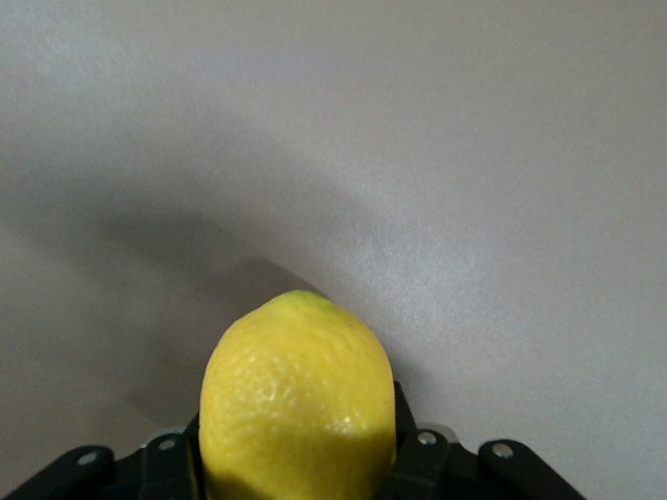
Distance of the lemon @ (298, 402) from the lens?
107 mm.
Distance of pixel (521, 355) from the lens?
165 mm.
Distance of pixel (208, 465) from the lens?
108 mm.
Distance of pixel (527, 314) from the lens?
165 mm.
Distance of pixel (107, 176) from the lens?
152 mm.
